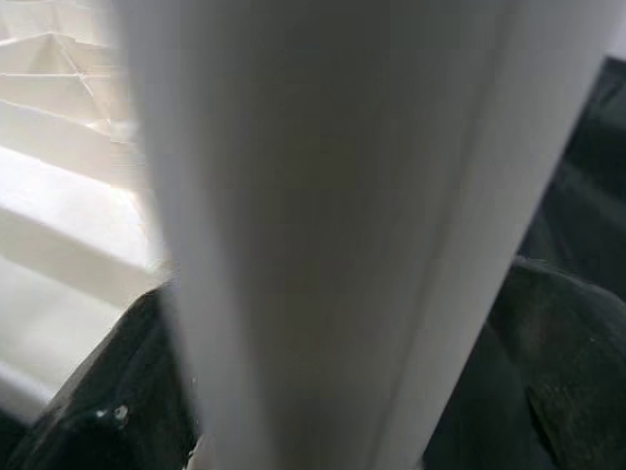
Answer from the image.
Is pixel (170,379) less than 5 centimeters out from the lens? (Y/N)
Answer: N
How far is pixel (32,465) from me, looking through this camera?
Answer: roughly 5.3 centimeters
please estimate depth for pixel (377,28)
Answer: roughly 3.9 centimeters
